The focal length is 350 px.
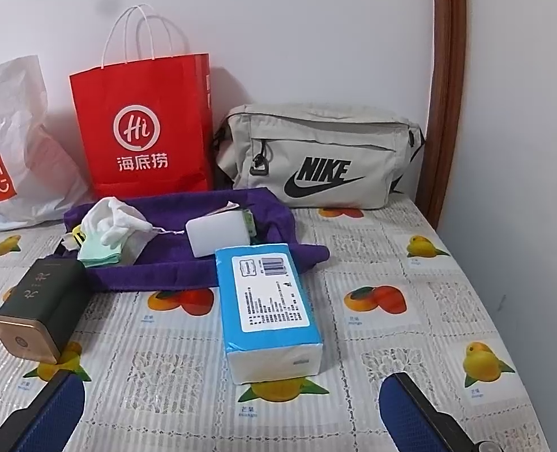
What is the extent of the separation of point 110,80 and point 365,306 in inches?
20.68

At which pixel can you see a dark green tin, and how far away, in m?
[45, 310], 0.299 m

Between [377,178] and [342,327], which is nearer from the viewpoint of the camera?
[342,327]

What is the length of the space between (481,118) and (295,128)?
0.379m

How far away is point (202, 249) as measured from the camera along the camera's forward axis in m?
0.468

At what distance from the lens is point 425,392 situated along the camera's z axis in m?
0.305

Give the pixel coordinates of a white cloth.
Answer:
(112, 223)

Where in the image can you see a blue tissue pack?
(268, 313)

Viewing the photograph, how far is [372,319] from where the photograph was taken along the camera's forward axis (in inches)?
15.58

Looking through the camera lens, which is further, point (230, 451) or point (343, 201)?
point (343, 201)

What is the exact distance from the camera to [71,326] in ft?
1.122

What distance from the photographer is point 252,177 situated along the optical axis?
1.981 ft

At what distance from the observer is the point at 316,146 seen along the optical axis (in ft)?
1.925

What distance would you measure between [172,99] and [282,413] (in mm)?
490

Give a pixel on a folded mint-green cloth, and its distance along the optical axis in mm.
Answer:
(98, 251), 422 mm

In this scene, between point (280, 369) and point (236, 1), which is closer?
point (280, 369)

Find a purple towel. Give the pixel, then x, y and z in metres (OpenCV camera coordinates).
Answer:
[158, 274], at (-0.148, 0.058, 0.411)

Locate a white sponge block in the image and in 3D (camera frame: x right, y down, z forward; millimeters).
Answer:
(215,235), at (-84, 13, 464)

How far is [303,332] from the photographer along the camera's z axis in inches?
11.98

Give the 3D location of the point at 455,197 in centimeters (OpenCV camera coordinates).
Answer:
(39.9, -7.4, 71.4)

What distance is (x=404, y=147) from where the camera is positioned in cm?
62.1

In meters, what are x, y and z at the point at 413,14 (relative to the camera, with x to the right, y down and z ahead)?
(0.299, -0.457, 0.607)

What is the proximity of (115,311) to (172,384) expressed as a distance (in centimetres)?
14.0
